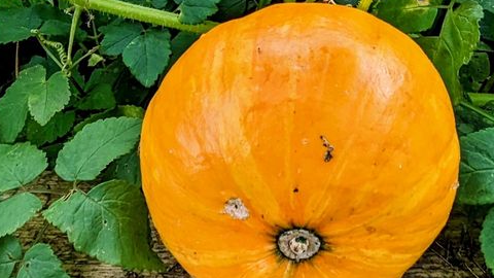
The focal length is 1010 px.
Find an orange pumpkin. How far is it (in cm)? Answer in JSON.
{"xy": [300, 158], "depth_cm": 71.3}
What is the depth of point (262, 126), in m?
0.717
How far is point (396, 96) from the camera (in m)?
0.734
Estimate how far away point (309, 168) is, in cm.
71.4
